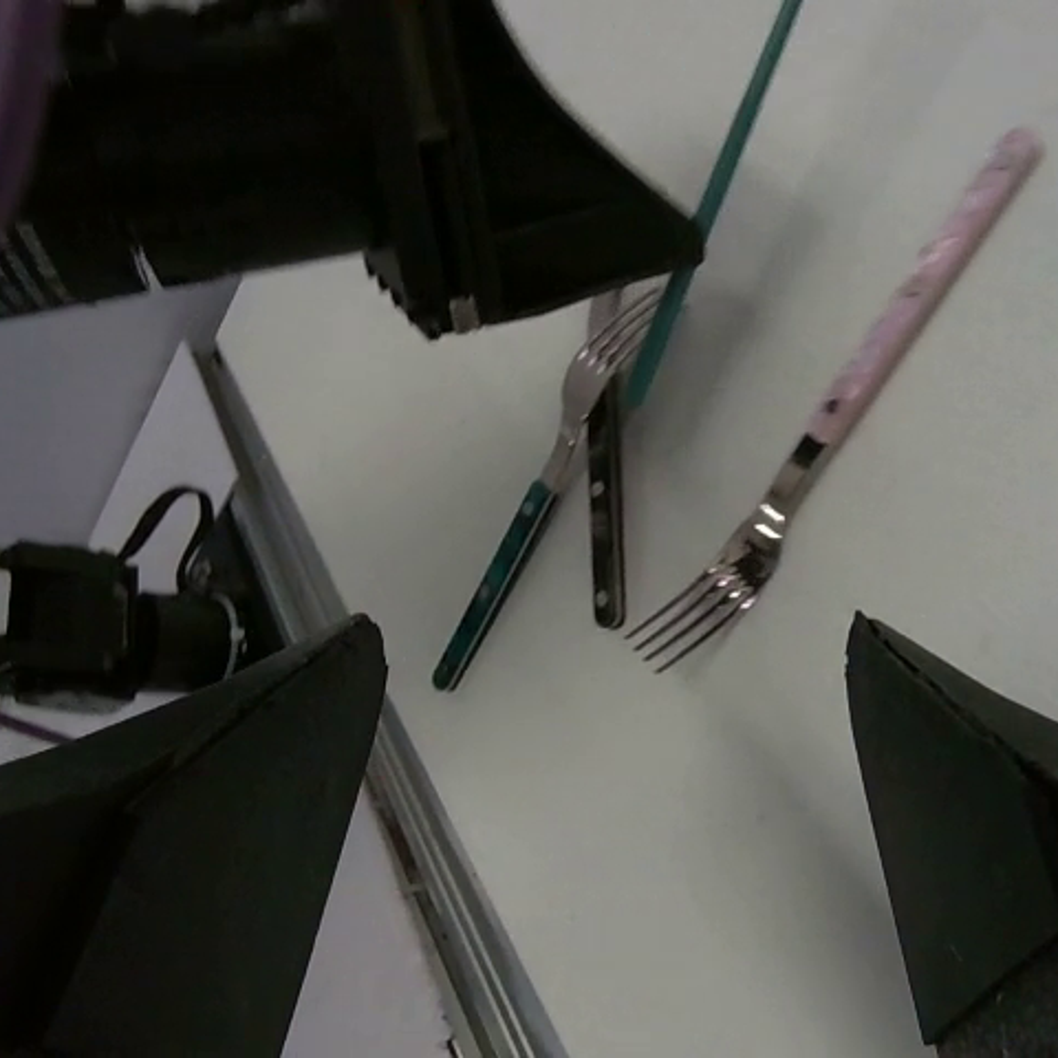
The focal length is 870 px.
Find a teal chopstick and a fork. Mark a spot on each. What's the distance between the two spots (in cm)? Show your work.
Teal chopstick: at (646, 362), depth ≈ 32.7 cm
Fork: at (730, 583), depth ≈ 31.8 cm
Gap across the image ≈ 8.8 cm
Depth gap = 32.7 − 31.8 = 0.9 cm
Total distance = √(gap across the image² + depth gap²) = √(8.8² + 0.9²) = 8.8 cm
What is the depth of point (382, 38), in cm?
18.5
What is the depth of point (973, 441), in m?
0.269
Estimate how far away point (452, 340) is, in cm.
46.2
